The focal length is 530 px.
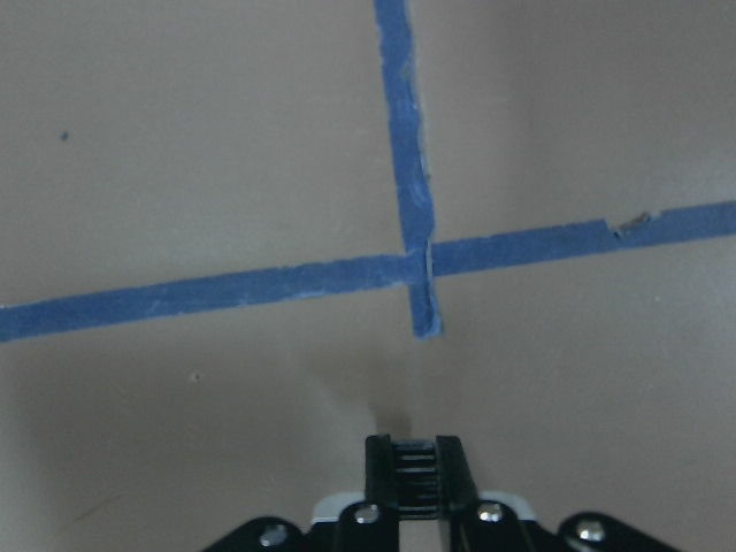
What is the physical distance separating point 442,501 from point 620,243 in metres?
0.090

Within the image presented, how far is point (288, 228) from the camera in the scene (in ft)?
0.499

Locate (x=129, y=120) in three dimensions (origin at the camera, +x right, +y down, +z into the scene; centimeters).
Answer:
(-6.6, -4.3, 14.5)

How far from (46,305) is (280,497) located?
0.090 metres

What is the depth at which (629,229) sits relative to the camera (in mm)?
157

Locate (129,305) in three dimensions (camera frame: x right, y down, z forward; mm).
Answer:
(-70, 8, 154)

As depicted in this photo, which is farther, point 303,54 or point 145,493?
point 145,493

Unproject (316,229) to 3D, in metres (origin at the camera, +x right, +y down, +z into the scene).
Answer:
(-0.015, -0.014, 0.152)

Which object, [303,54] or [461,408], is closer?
[303,54]

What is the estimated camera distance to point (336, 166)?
0.149 metres

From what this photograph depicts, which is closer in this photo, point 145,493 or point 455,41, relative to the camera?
point 455,41

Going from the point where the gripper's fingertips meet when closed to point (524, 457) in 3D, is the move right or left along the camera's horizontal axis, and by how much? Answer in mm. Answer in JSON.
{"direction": "right", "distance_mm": 36}

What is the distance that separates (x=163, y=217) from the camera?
150 millimetres

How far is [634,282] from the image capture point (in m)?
0.160

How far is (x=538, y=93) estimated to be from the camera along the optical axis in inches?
5.84

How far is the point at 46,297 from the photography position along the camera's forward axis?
152 mm

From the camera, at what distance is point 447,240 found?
0.155 meters

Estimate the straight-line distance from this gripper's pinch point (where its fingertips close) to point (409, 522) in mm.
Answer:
23

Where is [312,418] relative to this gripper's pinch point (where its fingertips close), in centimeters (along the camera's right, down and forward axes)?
(-3.0, -1.5, 0.3)

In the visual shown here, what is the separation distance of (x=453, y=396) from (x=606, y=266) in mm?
60

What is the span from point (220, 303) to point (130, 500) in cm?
7.0

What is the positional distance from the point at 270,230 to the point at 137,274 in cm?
4.0

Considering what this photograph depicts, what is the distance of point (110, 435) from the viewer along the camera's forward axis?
16.1cm

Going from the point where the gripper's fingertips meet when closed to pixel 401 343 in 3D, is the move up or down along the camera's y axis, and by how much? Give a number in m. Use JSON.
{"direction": "up", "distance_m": 0.038}

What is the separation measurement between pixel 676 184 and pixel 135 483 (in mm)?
186
